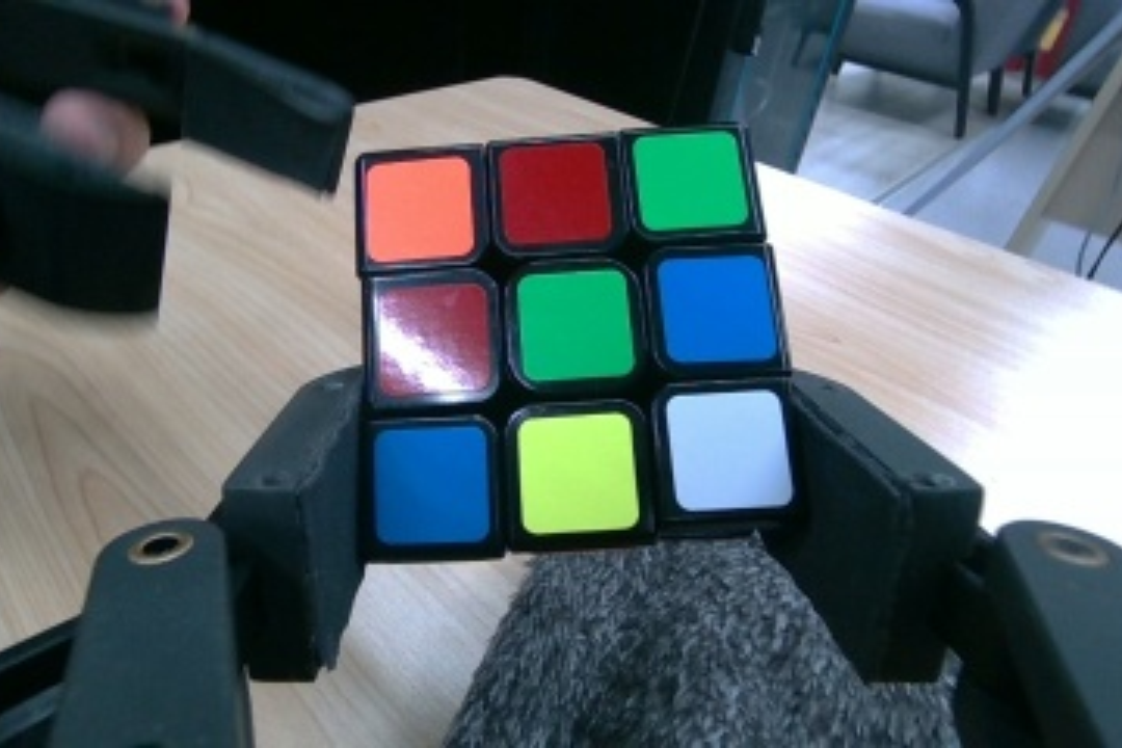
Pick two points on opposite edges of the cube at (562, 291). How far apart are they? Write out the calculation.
Physical size ≈ 5.2 cm
Endpoints: (550, 139), (584, 546)
Size in the image = √((584 - 550)² + (546 - 139)²) = 408 px
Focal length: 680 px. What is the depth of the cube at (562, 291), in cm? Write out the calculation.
Distance = focal length · physical size / size in the image = 680 · 5.2 / 408 = 8.7 cm
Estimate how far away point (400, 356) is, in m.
0.086
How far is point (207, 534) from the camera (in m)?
0.064
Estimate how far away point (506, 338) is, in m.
0.084
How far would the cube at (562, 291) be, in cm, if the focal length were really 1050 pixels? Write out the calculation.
Distance = focal length · physical size / size in the image = 1050 · 5.2 / 408 = 13.4 cm
